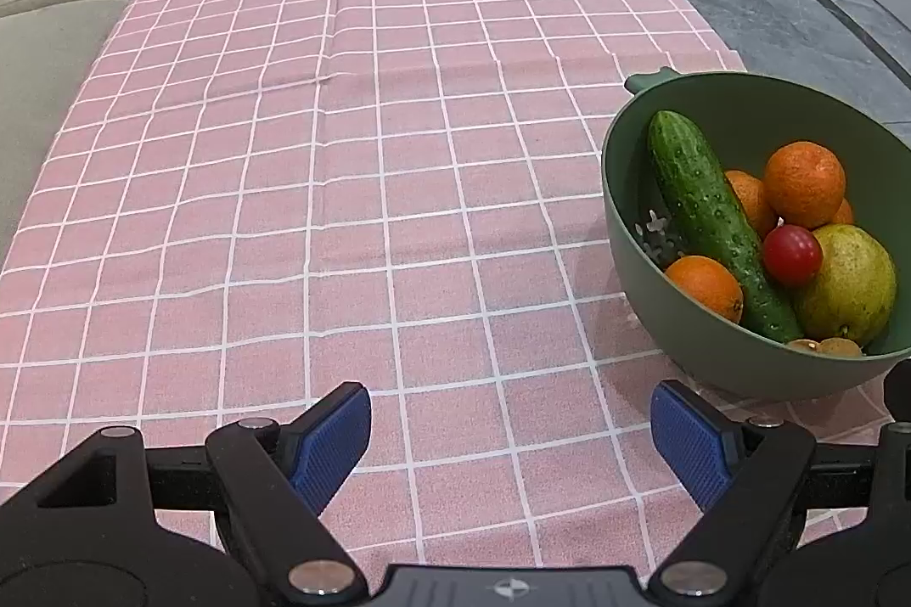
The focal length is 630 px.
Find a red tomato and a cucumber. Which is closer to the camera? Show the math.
Red tomato: pixel (792, 255), depth ≈ 27.6 cm
Cucumber: pixel (693, 183), depth ≈ 30.9 cm
Depths: 27.6 < 30.9
Answer: red tomato
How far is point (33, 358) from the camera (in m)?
0.286
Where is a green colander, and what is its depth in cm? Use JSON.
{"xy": [745, 114], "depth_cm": 34.8}
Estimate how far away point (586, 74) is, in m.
0.474
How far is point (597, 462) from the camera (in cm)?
27.0
